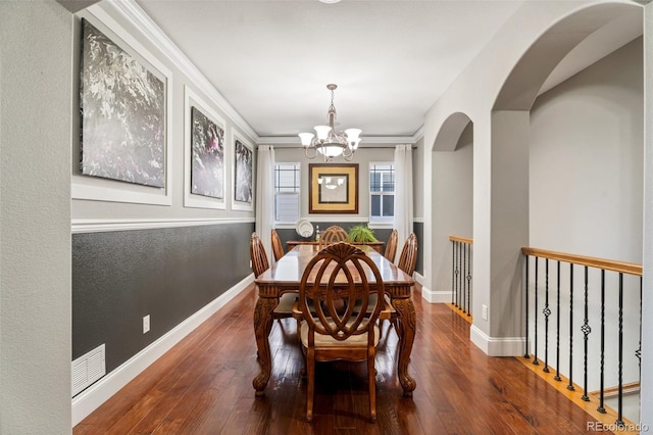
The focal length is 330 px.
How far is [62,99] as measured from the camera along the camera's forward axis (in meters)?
1.15

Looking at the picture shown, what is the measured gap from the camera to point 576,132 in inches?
141

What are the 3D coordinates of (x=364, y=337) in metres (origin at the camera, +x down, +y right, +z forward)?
(0.69, 0.22, 1.88)

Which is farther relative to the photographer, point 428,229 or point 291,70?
point 428,229

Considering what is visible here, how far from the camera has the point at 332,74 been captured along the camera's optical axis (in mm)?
3324

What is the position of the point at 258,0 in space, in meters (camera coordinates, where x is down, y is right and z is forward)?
(-1.45, -0.45, 2.20)

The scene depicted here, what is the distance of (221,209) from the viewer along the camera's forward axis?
13.6 ft

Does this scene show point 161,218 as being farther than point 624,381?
No

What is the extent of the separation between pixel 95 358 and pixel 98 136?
4.20ft

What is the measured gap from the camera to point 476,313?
2926mm

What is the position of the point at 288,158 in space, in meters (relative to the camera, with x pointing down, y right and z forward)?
(-1.10, -0.72, 6.16)

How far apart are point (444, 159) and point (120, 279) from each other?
3.85 meters

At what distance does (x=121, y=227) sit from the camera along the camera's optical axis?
6.95 feet

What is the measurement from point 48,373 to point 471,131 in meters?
5.04

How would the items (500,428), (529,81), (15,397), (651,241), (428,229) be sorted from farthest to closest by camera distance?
(428,229)
(529,81)
(500,428)
(651,241)
(15,397)

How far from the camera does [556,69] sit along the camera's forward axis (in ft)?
11.1

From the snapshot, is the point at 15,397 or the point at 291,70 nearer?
the point at 15,397

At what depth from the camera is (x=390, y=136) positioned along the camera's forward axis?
5926 millimetres

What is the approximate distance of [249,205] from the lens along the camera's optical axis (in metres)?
5.46

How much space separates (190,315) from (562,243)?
4.10 meters

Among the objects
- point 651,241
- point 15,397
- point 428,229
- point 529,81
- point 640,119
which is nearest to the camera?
point 15,397

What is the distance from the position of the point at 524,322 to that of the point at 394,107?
9.66 feet

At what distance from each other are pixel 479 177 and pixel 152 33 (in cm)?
290
